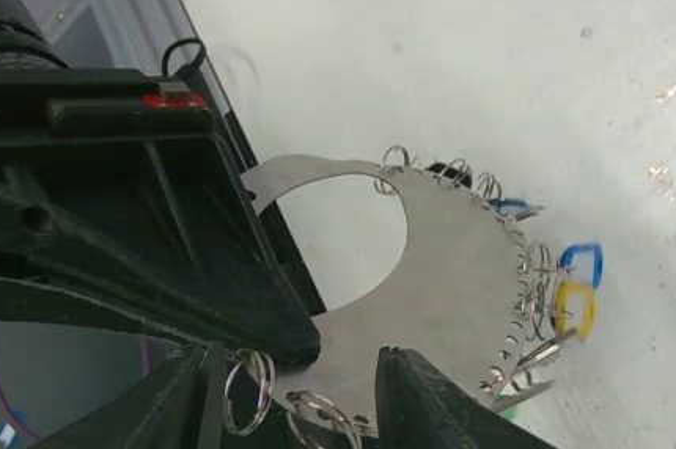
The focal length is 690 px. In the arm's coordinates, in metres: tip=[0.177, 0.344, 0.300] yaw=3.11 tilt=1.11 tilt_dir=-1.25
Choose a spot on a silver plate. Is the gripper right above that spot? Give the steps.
Silver plate: pixel (439, 311)
Going straight down, the gripper lands at: (588, 359)
Error right in the image ≈ -0.002 m
Error up in the image ≈ 0.015 m
Image right, in the arm's axes = (cos(yaw), sin(yaw)) = (cos(3.11), sin(3.11)) = (-1.000, 0.032)
Image up, in the arm's axes = (-sin(yaw), cos(yaw)) = (-0.032, -1.000)
Move = error right · image right + error up · image up = -0.002 · (-1.000, 0.032) + 0.015 · (-0.032, -1.000) = (0.002, -0.015) m
New position = tip + move = (0.177, 0.344) + (0.002, -0.015) = (0.179, 0.329) m
Distance to move = √(0.002² + (-0.015)²) = 0.015 m
Lined up (within 0.02 m)? 0.015 < 0.02, so yes
